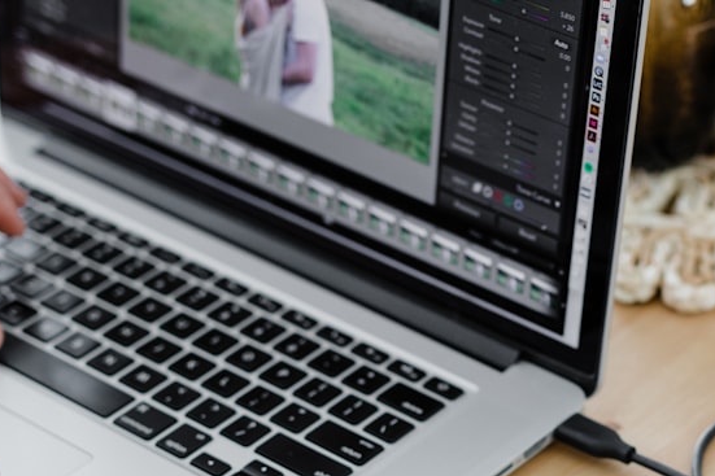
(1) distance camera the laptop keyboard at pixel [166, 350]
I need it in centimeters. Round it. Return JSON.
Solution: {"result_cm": 99}
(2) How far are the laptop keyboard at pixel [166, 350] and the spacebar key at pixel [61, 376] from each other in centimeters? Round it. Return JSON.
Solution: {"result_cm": 5}
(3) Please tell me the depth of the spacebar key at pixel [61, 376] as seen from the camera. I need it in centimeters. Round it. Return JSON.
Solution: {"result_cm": 99}
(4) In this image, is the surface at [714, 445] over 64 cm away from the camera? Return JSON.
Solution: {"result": true}
